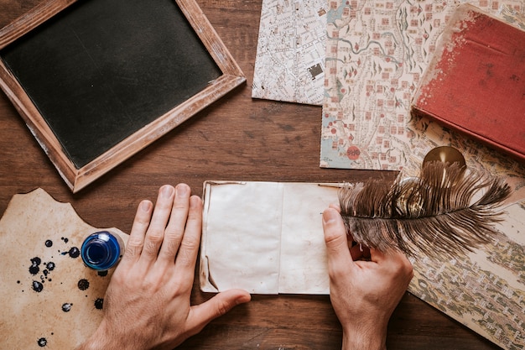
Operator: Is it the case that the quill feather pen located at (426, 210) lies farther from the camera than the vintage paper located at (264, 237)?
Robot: nope
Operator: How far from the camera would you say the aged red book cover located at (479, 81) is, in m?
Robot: roughly 0.734 metres
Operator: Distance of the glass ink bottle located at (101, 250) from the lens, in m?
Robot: roughly 0.713 metres
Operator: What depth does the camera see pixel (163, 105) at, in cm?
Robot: roughly 74.8 centimetres
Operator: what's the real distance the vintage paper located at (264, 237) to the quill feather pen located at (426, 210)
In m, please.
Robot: roughly 0.218 metres
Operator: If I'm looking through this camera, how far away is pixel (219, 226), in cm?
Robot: roughly 74.8 centimetres
